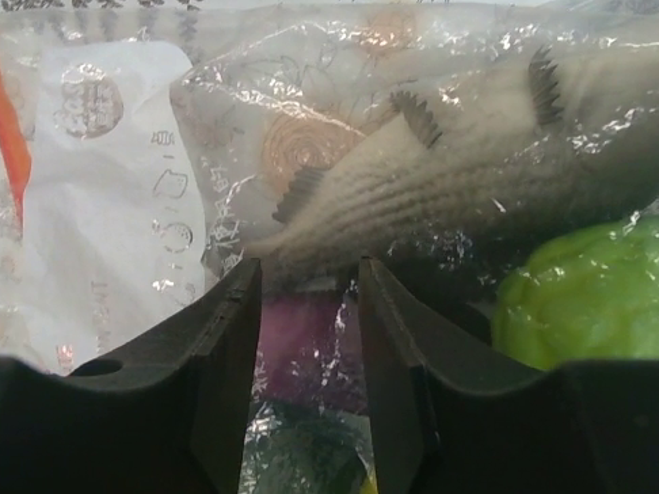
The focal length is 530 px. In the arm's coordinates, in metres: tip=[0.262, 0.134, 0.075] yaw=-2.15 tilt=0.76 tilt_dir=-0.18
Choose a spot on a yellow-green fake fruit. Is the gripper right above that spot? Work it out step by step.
Yellow-green fake fruit: at (652, 287)
Going straight down, the gripper lands at: (337, 246)
Offset right in the image ≈ 0.084 m
Offset up in the image ≈ 0.005 m (measured parallel to the ground, though from here the point appears below the landing spot)
Image right, in the arm's axes = (cos(yaw), sin(yaw)) = (cos(-2.15), sin(-2.15)) = (-0.547, -0.837)
Image up, in the arm's axes = (-sin(yaw), cos(yaw)) = (0.837, -0.547)
Move = offset right × image right + offset up × image up = 0.084 × (-0.547, -0.837) + 0.005 × (0.837, -0.547) = (-0.042, -0.073) m
Target = tip + move = (0.262, 0.134) + (-0.042, -0.073) = (0.220, 0.061) m
Distance to move = √((-0.042)² + (-0.073)²) = 0.084 m
Lined up (within 0.02 m)? 0.084 ≥ 0.02, so no
